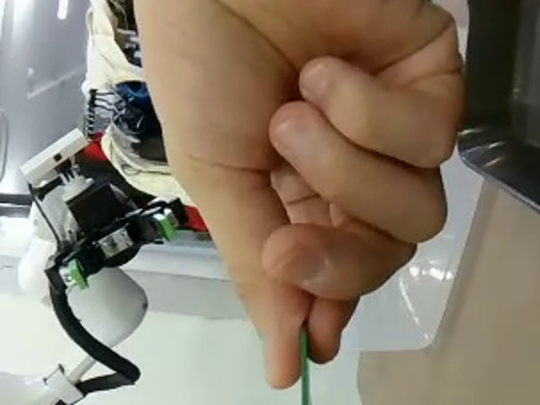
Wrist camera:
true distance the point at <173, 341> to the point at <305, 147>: 1.74 m
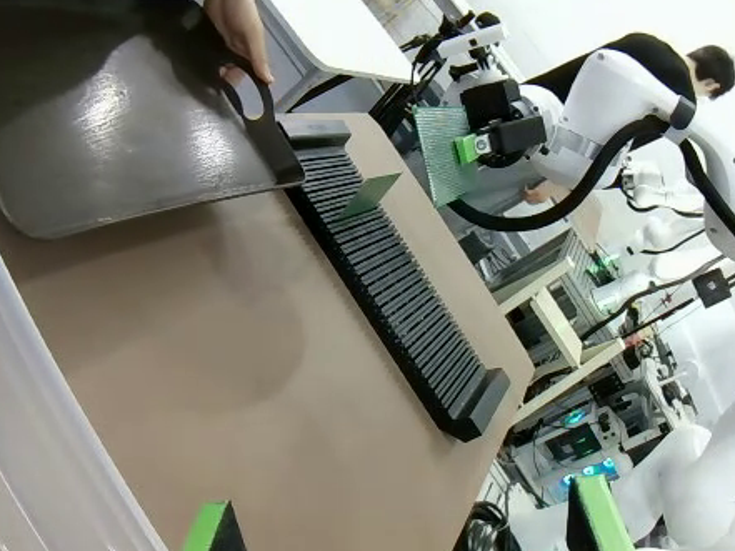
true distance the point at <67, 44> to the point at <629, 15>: 3.46 m
